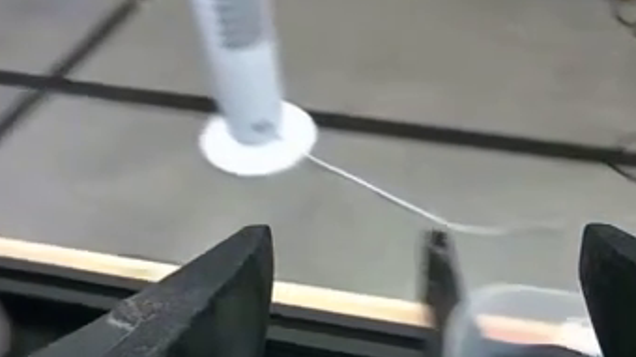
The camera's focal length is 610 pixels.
| farther target (the spot at pixel (x=382, y=6), the spot at pixel (x=83, y=161)) | the spot at pixel (x=382, y=6) |
| farther target (the spot at pixel (x=537, y=253), the spot at pixel (x=219, y=129)) | the spot at pixel (x=219, y=129) |
| farther target (the spot at pixel (x=146, y=142), the spot at pixel (x=25, y=6)) | the spot at pixel (x=25, y=6) |
| camera depth of the spot at pixel (x=517, y=195) | 1.5 m |
| d(the spot at pixel (x=537, y=253), the spot at pixel (x=382, y=6)) | 1.2 m |
